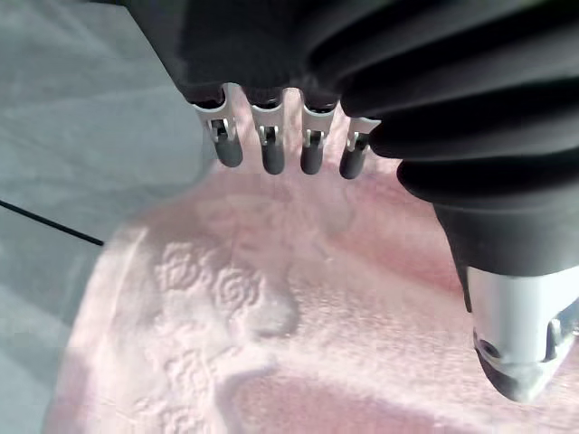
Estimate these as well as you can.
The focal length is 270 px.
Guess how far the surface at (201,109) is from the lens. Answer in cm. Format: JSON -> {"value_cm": 11.5}
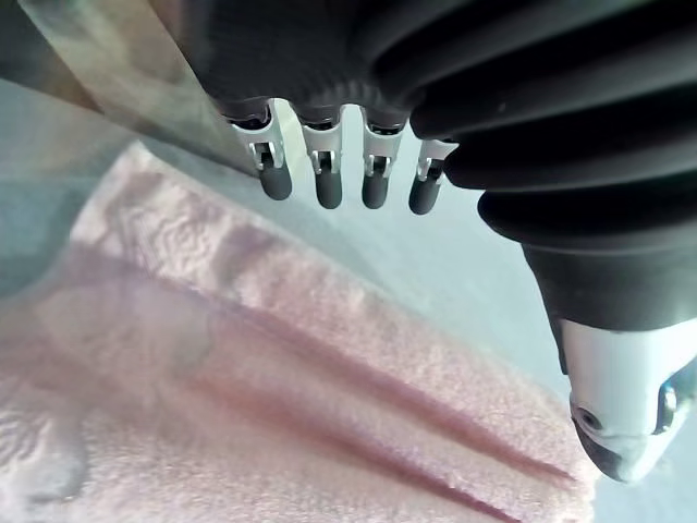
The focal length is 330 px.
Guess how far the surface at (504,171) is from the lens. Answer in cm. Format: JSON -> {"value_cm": 6.4}
